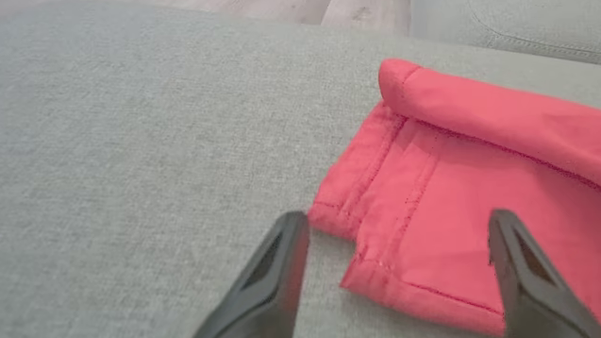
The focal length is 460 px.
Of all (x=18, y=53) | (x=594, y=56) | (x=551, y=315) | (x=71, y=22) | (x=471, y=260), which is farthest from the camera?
(x=594, y=56)

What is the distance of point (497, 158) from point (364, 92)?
0.11 m

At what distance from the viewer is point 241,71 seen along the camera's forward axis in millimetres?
305

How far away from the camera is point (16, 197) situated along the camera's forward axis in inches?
8.31

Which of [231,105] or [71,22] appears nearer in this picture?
[231,105]

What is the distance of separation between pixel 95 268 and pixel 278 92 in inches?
5.62

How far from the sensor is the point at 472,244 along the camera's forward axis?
0.544 feet

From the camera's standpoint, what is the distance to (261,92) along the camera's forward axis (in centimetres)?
27.9

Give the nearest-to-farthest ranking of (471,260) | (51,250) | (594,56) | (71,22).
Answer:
(471,260) → (51,250) → (71,22) → (594,56)

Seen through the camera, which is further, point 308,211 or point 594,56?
point 594,56

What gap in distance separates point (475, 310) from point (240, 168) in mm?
124

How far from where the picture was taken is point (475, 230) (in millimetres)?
170

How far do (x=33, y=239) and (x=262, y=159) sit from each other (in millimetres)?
94

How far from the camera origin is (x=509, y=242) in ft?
0.28

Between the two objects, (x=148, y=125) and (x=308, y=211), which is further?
(x=148, y=125)

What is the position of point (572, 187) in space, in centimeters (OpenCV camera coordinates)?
(11.2, 0.7, 17.3)

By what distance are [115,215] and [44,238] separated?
2.5 centimetres

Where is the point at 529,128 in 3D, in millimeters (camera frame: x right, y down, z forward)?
(94, -17, 176)

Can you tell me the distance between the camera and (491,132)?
7.37 inches

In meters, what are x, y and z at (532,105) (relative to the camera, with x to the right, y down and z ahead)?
(0.100, -0.028, 0.186)

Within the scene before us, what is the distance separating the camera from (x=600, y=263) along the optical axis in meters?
0.15

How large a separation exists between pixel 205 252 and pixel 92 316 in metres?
0.04

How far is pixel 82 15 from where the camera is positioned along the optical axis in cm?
38.9
